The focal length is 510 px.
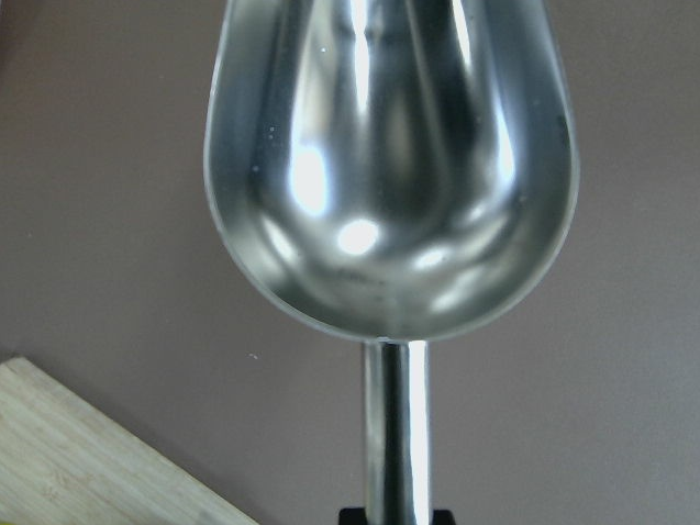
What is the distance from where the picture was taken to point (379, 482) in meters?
0.12

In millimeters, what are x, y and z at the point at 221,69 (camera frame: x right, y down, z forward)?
(-40, -59, 157)

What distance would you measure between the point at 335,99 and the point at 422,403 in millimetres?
83

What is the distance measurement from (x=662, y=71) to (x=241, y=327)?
0.28 meters

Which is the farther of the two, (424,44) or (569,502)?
(569,502)

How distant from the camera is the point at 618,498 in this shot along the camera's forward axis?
30.2 cm

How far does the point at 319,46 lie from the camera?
0.14m

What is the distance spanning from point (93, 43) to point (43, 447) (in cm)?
25.1

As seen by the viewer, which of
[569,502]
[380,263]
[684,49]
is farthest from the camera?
[569,502]

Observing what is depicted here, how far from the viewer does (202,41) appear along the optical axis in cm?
29.8

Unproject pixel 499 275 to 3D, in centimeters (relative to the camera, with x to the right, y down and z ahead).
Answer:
(3.8, 0.3, 12.8)

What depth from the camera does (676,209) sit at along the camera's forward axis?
0.931 ft

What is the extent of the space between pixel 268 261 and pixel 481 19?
0.292 feet

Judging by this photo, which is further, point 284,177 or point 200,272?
point 200,272

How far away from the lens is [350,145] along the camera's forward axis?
13.5 centimetres

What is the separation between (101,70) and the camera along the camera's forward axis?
12.00 inches

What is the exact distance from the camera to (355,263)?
5.03 inches

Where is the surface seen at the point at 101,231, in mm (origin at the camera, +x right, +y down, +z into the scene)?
(-154, -19, 316)

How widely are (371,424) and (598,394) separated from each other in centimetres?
22.4

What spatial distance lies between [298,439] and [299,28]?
25.1cm

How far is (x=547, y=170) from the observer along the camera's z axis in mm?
142

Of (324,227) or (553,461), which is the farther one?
(553,461)

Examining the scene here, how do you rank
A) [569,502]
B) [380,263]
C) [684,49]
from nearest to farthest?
[380,263], [684,49], [569,502]
